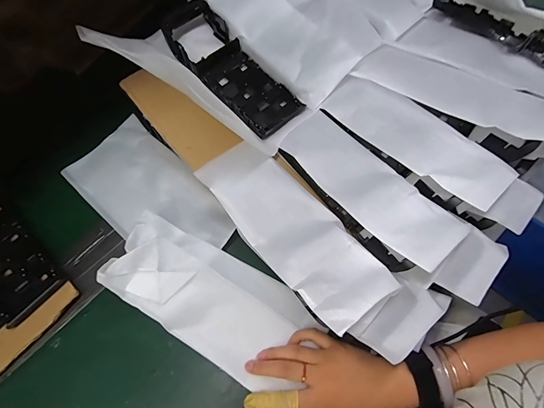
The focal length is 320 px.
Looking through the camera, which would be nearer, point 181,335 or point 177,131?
point 181,335

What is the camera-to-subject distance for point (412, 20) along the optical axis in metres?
0.47

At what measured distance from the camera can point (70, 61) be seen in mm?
545

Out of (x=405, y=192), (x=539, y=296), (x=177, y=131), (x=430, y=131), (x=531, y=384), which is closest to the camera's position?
(x=531, y=384)

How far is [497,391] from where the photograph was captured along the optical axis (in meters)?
0.23

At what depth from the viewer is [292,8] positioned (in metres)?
0.46

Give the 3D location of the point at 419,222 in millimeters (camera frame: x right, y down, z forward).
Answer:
(149, 19, 322)

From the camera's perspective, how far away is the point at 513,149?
378 mm

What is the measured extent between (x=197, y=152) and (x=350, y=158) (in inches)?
7.64

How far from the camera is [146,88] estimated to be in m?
0.46

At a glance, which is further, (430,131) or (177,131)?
(177,131)

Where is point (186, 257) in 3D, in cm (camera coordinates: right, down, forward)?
(-9.5, 5.9, 35.9)

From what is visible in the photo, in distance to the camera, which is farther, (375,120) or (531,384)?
(375,120)

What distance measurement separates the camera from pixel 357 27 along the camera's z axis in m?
0.46

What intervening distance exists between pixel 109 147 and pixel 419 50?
1.516 ft

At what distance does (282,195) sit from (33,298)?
0.33 meters

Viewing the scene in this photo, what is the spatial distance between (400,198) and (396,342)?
0.481 ft

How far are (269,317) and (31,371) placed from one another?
279 millimetres

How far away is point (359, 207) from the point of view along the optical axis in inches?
13.62

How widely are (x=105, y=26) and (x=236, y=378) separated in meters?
0.69

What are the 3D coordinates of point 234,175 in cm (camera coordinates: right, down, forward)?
(-4.3, -3.3, 37.0)

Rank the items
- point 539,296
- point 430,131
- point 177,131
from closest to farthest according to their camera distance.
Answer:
1. point 430,131
2. point 177,131
3. point 539,296

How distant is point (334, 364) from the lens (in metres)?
0.33
